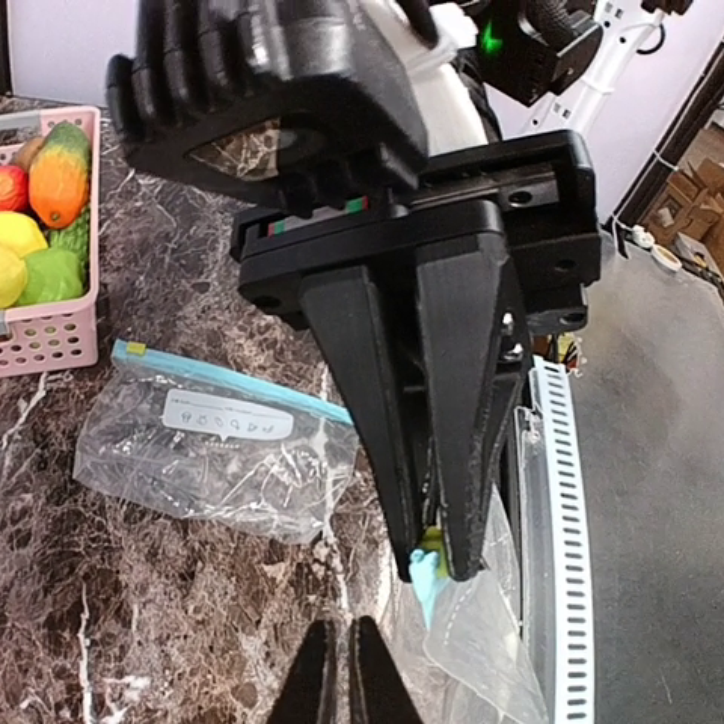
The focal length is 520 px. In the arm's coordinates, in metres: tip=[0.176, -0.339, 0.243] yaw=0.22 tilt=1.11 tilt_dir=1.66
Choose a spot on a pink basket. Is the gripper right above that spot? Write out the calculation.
Pink basket: pixel (39, 338)
Where the gripper would land: (244, 687)
Error right in the picture ~ -0.167 m
Error up in the picture ~ 0.200 m
Picture right, in the arm's axes = (cos(yaw), sin(yaw)) = (cos(0.22), sin(0.22)) = (0.976, 0.218)
Picture up, in the arm's axes = (-sin(yaw), cos(yaw)) = (-0.218, 0.976)
Move = error right * picture right + error up * picture up = -0.167 * (0.976, 0.218) + 0.200 * (-0.218, 0.976) = (-0.207, 0.159) m
New position = tip + move = (0.176, -0.339) + (-0.207, 0.159) = (-0.031, -0.180) m
Length of the move = sqrt((-0.207)**2 + 0.159**2) = 0.261 m
Lined up (within 0.02 m)? 0.261 >= 0.02, so no
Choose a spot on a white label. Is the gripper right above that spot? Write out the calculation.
White label: pixel (187, 411)
Where the gripper would land: (244, 687)
Error right in the picture ~ -0.054 m
Error up in the picture ~ 0.173 m
Picture right, in the arm's axes = (cos(yaw), sin(yaw)) = (cos(0.22), sin(0.22)) = (0.976, 0.218)
Picture up, in the arm's axes = (-sin(yaw), cos(yaw)) = (-0.218, 0.976)
Move = error right * picture right + error up * picture up = -0.054 * (0.976, 0.218) + 0.173 * (-0.218, 0.976) = (-0.090, 0.157) m
New position = tip + move = (0.176, -0.339) + (-0.090, 0.157) = (0.086, -0.182) m
Length of the move = sqrt((-0.090)**2 + 0.157**2) = 0.181 m
Lined up (within 0.02 m)? 0.181 >= 0.02, so no
